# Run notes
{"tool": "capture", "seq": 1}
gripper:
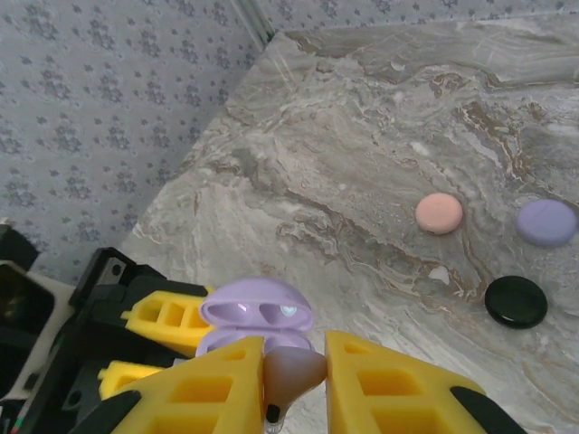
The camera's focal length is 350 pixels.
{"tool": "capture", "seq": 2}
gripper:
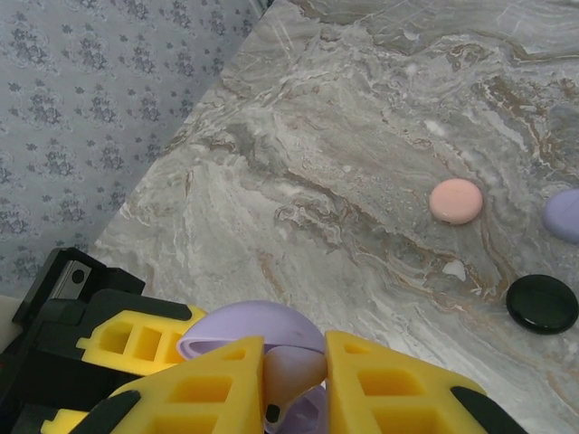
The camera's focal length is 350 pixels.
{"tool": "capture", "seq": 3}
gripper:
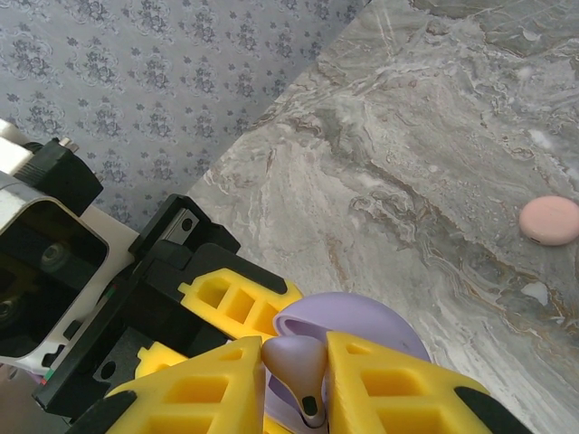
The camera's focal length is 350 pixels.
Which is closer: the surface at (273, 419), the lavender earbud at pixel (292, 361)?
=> the lavender earbud at pixel (292, 361)
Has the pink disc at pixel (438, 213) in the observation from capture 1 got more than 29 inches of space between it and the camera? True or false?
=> false
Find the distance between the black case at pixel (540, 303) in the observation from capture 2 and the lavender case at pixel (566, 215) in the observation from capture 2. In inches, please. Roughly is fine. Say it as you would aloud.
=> three inches
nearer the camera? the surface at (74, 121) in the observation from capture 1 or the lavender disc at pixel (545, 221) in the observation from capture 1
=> the lavender disc at pixel (545, 221) in the observation from capture 1
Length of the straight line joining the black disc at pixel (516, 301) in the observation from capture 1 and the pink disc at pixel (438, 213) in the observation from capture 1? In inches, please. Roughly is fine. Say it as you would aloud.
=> five inches
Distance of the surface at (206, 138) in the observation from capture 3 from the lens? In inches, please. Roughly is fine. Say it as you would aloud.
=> twenty-eight inches
